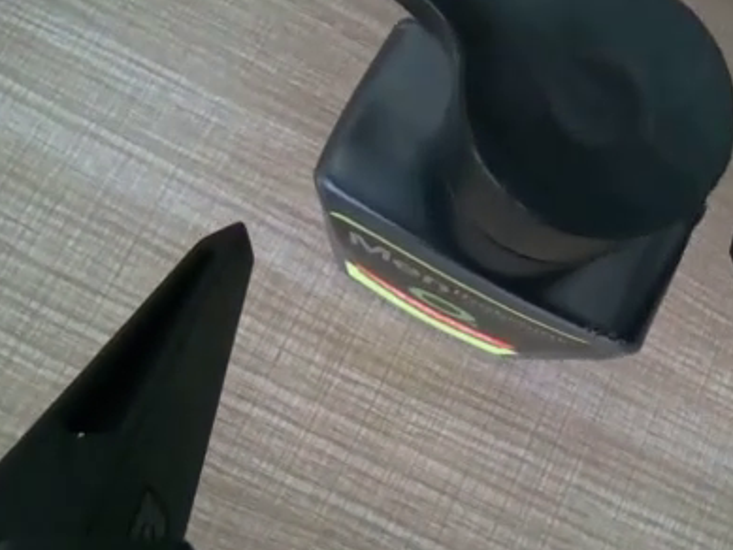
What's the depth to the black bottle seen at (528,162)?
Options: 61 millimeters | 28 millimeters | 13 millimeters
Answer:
61 millimeters
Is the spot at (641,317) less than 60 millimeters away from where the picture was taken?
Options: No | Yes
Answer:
No
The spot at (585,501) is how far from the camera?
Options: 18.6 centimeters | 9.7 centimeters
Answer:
18.6 centimeters
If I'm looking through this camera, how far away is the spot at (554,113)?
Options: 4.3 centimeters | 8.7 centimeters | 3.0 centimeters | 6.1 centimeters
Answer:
6.1 centimeters
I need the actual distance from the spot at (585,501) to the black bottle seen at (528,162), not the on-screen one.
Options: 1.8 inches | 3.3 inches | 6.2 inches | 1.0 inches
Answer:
6.2 inches
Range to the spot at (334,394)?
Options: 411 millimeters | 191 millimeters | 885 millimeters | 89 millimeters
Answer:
191 millimeters
